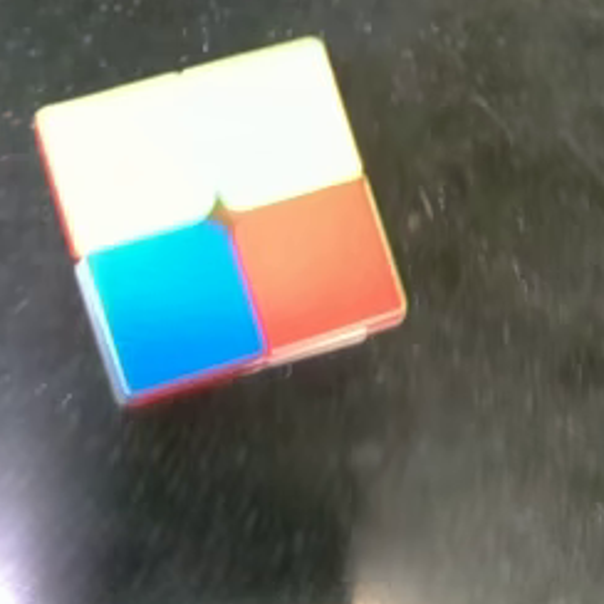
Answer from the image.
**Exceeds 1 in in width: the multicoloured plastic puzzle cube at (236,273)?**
yes

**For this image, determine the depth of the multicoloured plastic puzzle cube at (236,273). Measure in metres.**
0.13 m

